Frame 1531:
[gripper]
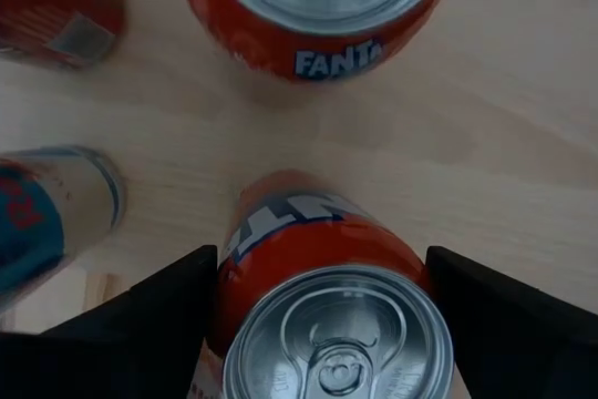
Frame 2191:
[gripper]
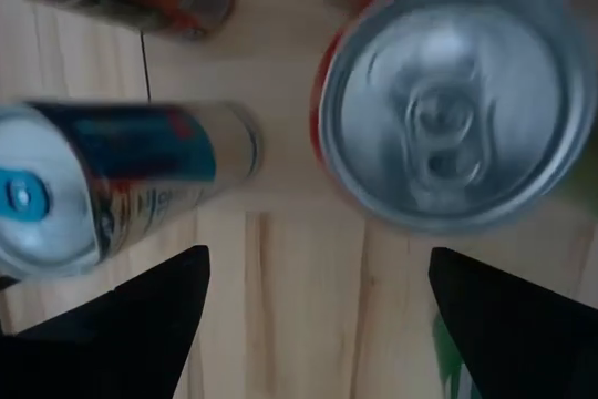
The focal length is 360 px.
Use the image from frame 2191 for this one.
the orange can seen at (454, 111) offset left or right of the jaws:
0.026 m to the right
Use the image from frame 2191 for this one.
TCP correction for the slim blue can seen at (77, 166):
0.067 m to the left, 0.032 m up
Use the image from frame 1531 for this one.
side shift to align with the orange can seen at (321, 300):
0.003 m to the left
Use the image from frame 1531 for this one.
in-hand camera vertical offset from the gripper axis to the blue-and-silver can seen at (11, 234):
0.010 m up
